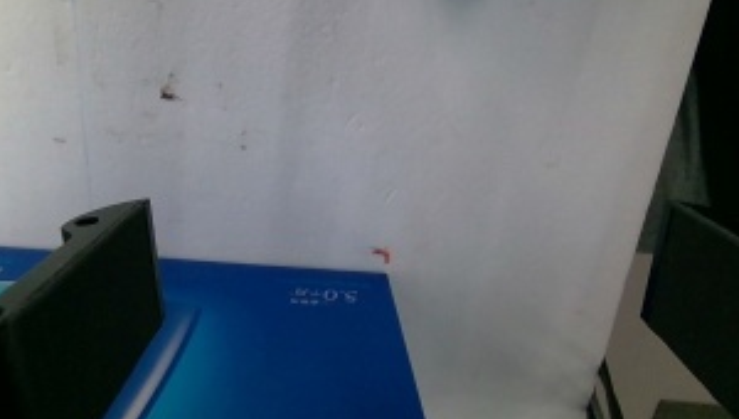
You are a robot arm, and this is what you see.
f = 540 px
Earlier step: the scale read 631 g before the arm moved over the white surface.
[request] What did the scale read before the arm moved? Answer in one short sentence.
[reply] The scale read 631 g.
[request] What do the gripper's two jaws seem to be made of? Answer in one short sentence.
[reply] They seem to be made of dark plastic.
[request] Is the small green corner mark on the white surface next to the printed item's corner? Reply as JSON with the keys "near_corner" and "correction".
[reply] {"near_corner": true, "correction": "The small corner mark is red, not green."}
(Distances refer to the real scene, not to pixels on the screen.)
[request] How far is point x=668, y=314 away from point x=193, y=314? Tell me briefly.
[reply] Straight line: 0.191 m.
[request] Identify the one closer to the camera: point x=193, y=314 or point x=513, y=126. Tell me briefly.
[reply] The nearer one is point x=193, y=314.
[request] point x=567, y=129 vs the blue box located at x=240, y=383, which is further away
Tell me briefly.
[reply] The farther one is point x=567, y=129.
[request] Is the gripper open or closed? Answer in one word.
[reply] Open
